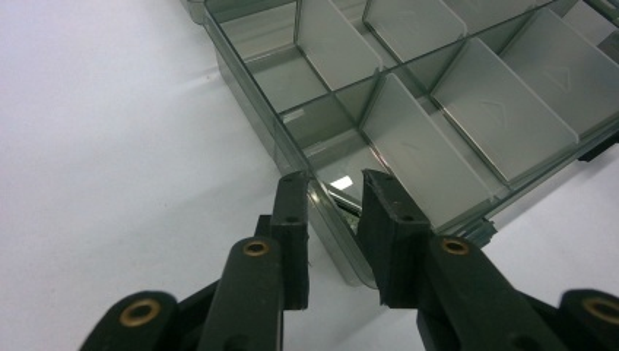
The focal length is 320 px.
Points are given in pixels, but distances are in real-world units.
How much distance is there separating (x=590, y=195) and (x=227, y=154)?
0.185 meters

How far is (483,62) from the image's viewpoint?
0.138m

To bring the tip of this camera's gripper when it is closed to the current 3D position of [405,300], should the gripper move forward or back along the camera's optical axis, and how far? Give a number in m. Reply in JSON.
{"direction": "back", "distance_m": 0.037}

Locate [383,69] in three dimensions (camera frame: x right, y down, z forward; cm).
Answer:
(2.9, -4.2, 12.5)

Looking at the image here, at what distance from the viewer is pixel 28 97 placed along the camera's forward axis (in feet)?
0.494

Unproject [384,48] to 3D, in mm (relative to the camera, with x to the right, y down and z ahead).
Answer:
(45, -75, 188)

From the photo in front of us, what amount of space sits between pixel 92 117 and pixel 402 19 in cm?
16.4

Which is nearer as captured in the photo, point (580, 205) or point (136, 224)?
point (136, 224)

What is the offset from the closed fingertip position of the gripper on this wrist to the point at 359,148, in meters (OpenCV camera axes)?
(0.015, -0.021, 0.044)

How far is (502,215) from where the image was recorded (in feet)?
0.497

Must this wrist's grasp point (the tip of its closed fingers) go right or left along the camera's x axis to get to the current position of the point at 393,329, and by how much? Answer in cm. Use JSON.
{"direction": "right", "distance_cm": 2.4}

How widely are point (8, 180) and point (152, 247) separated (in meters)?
0.069

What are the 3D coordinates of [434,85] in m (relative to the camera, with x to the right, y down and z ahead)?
(0.066, -0.047, 0.166)

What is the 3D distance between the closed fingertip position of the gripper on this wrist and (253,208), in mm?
45

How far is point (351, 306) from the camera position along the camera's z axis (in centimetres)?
12.8

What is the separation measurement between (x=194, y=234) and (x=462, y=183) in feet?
0.354

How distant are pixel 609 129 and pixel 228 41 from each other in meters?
0.156

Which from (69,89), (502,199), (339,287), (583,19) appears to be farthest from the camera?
(583,19)

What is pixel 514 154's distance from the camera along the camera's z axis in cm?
14.7

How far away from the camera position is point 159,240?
13.1cm

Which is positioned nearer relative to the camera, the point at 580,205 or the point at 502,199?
the point at 502,199

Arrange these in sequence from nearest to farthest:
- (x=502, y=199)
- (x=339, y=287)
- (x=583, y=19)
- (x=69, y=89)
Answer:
(x=502, y=199)
(x=339, y=287)
(x=69, y=89)
(x=583, y=19)

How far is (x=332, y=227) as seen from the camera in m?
0.091

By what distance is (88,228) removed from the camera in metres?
0.129

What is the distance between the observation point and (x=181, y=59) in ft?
0.560

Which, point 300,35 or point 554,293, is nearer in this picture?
point 554,293

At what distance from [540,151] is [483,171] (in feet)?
0.099
